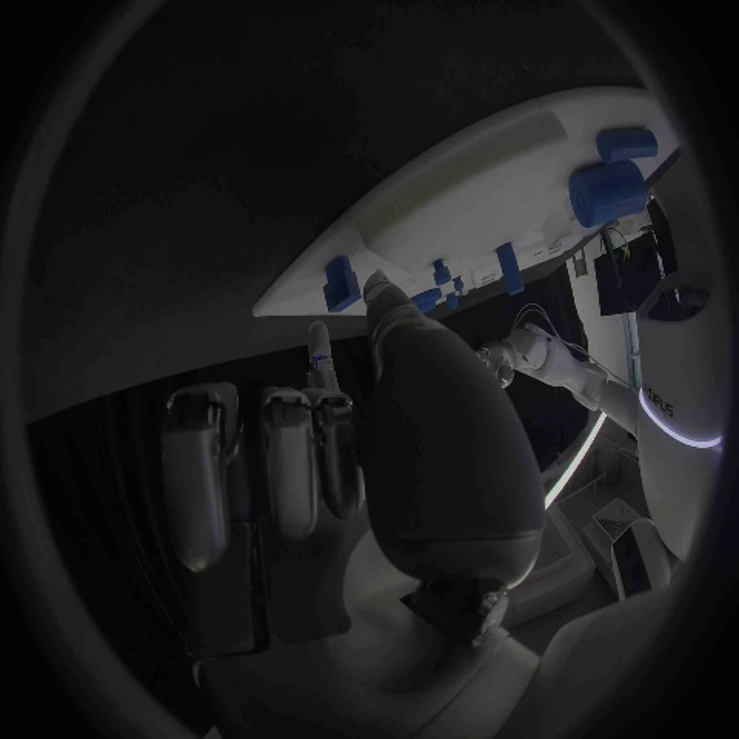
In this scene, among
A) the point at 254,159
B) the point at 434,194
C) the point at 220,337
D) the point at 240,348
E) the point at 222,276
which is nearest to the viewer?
the point at 254,159

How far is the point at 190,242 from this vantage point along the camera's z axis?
66mm

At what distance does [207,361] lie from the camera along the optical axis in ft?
0.725

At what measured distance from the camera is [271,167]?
57 millimetres

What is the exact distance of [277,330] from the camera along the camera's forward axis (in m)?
0.237

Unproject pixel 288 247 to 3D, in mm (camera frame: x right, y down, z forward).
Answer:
(-43, -56, 106)

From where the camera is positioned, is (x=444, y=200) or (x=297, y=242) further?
(x=297, y=242)

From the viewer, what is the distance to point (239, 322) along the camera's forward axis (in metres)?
0.170

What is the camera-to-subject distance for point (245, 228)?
78mm

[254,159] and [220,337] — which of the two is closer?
[254,159]

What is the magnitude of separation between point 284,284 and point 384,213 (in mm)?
78

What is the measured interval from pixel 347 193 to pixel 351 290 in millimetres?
46

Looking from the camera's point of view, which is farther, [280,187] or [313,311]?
[313,311]

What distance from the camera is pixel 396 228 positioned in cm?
8.7

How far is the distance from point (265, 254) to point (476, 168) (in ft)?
0.362

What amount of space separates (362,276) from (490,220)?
10.3 cm

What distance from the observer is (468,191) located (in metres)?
0.070

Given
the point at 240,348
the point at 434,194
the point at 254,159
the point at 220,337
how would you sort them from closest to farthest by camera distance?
the point at 254,159 < the point at 434,194 < the point at 220,337 < the point at 240,348

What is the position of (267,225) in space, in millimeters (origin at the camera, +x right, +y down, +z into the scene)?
(-46, -55, 83)

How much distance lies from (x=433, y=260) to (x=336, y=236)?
7.8 cm

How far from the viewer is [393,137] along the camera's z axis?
0.060 m

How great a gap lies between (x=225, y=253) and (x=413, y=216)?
0.306ft

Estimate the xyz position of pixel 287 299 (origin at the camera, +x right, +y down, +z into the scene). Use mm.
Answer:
(-61, -44, 152)
